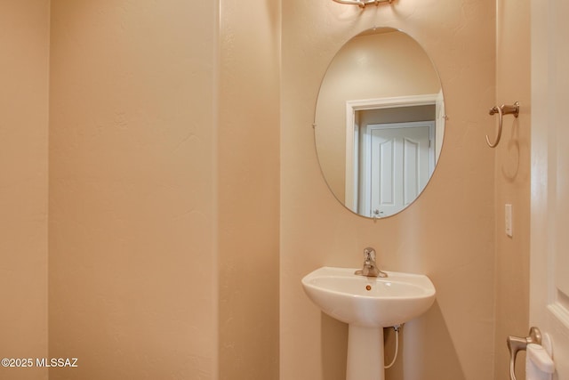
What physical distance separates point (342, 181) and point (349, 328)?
0.66m

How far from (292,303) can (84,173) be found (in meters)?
1.09

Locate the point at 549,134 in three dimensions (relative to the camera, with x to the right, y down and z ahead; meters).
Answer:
(0.43, -0.09, 0.56)

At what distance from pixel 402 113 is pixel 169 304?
125 cm

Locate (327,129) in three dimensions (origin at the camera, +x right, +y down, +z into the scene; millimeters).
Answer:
(209, -294, 1685)

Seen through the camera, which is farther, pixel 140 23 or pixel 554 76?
pixel 140 23

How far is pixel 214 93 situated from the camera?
3.85 feet

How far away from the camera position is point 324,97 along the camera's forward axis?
1688 mm

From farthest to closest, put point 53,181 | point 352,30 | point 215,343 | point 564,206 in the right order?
point 352,30 > point 53,181 > point 215,343 > point 564,206

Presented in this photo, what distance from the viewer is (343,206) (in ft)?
5.42

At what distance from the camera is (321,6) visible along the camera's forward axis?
1693 mm

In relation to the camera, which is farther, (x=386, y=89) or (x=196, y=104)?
(x=386, y=89)

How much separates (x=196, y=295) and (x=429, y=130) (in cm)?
119

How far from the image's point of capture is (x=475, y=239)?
1.48 metres

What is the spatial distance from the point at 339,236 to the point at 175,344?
85 cm

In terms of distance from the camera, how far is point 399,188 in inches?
62.2

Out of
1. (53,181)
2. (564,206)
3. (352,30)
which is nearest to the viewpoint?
(564,206)

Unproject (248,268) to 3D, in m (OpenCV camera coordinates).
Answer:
(-0.15, 0.32, 1.40)

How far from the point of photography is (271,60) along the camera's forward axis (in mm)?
1639

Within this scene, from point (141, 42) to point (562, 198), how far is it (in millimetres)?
1300

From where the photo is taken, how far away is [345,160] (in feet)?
5.44

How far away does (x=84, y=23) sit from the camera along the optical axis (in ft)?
4.37

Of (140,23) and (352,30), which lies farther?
(352,30)
